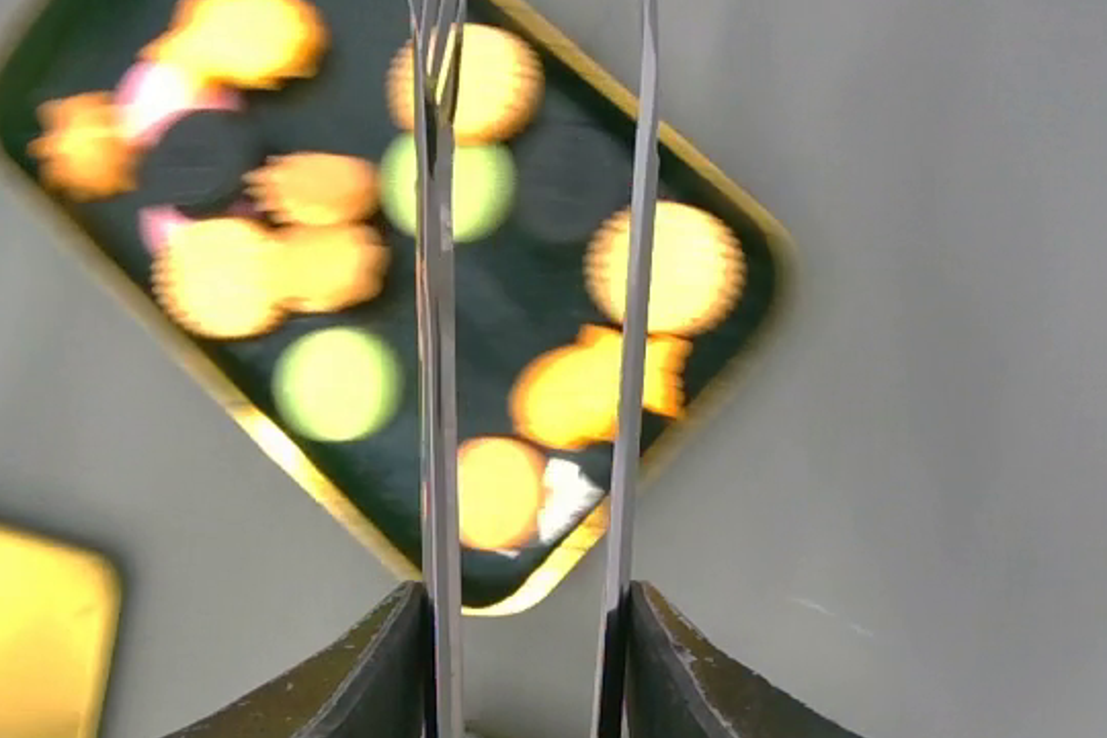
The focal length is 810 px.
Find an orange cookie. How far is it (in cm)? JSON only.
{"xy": [83, 152], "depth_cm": 33.1}
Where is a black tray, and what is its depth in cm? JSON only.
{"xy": [525, 306], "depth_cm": 31.0}
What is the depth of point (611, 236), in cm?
29.3
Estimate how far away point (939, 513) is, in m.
0.289
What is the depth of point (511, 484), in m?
0.304
